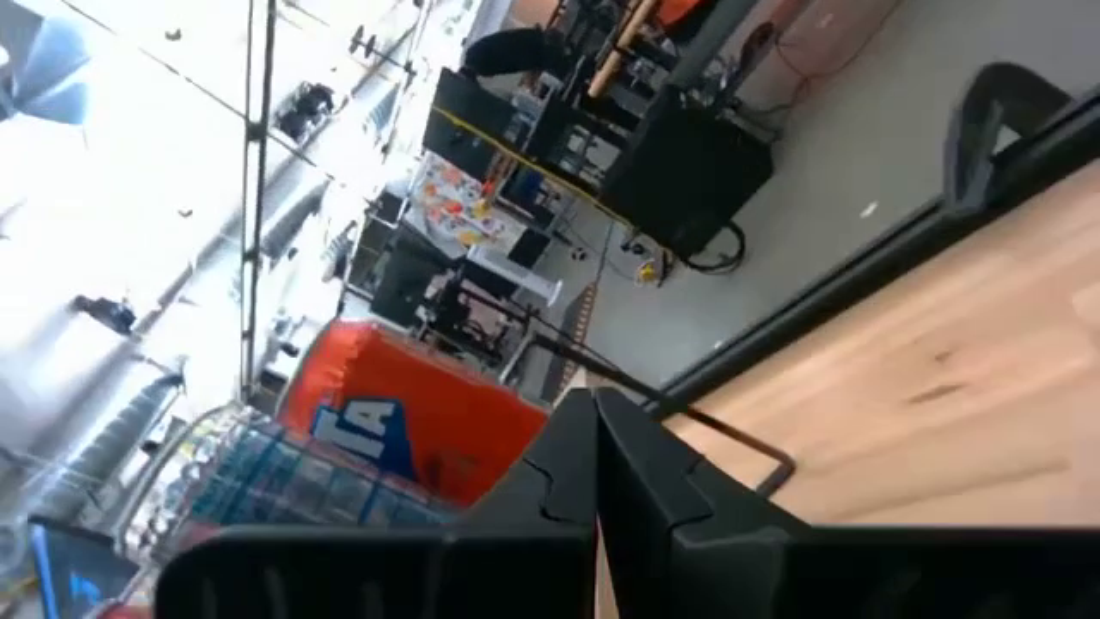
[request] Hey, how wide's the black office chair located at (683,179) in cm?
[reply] 60.9 cm
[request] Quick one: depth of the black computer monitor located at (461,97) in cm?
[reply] 282.1 cm
